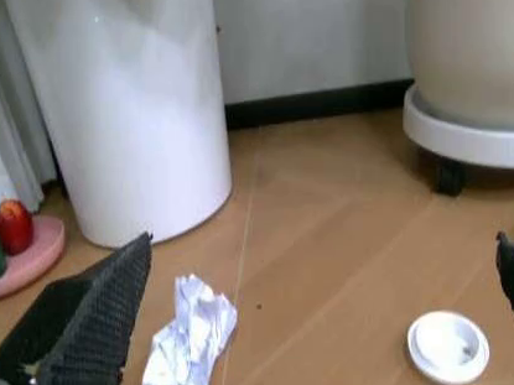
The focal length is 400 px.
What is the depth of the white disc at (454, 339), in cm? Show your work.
True size ≈ 9.1 cm
Endpoints: (422, 373), (473, 321)
Apparent size = √((473 - 422)² + (373 - 321)²) = 73 px
Depth = focal length × true size / apparent size = 400 × 9.1 / 73 = 49.9 cm
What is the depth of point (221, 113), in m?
0.832
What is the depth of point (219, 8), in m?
1.100
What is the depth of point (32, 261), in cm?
73.8
